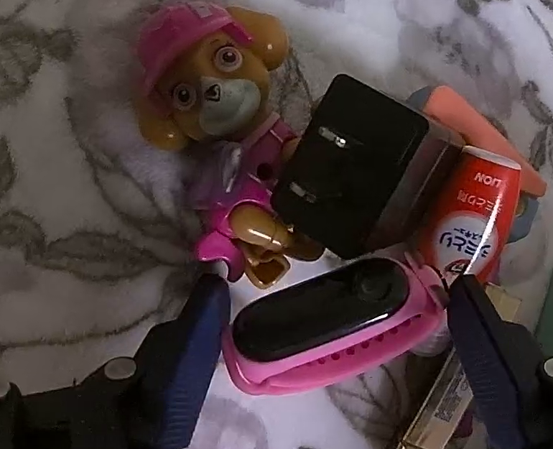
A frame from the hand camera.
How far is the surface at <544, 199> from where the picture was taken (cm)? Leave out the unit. 18
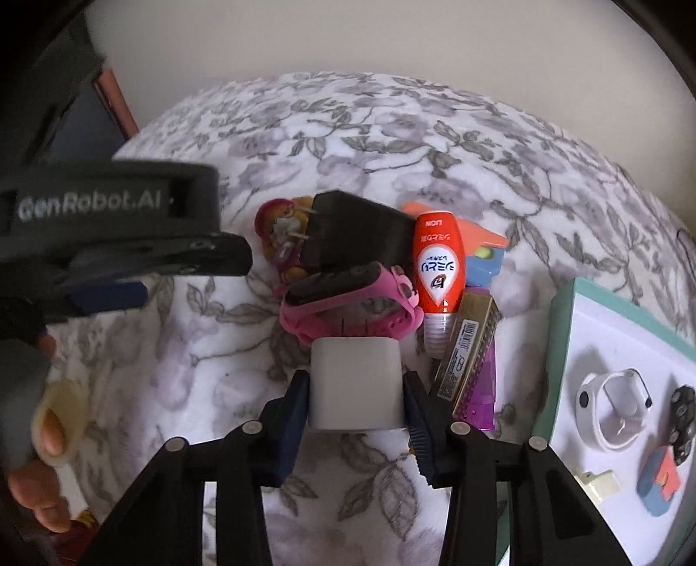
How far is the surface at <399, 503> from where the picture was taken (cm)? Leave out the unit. 11
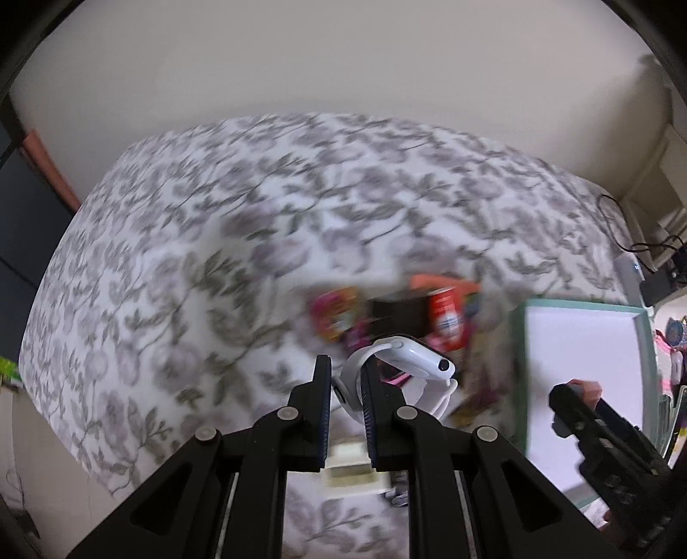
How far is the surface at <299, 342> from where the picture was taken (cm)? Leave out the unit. 23
